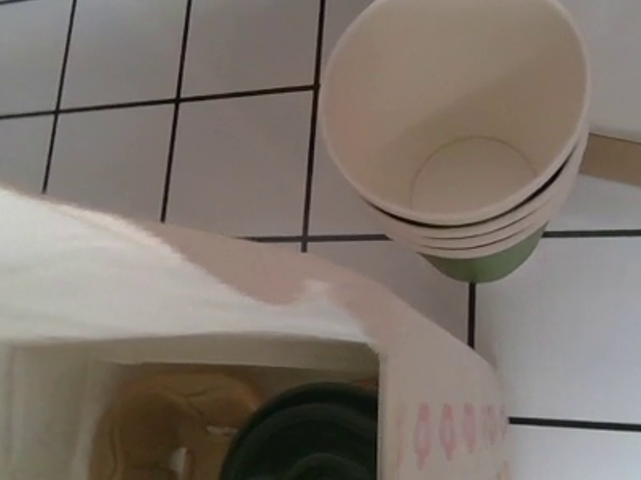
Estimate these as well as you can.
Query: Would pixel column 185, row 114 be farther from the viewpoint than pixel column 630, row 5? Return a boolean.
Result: True
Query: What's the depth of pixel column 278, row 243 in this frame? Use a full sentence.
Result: Pixel column 278, row 243 is at a depth of 0.388 m.
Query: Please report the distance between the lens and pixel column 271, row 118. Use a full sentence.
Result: Pixel column 271, row 118 lies at roughly 0.414 m from the camera.
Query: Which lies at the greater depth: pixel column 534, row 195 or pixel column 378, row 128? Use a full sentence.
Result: Of the two, pixel column 534, row 195 and pixel column 378, row 128, the farther is pixel column 378, row 128.
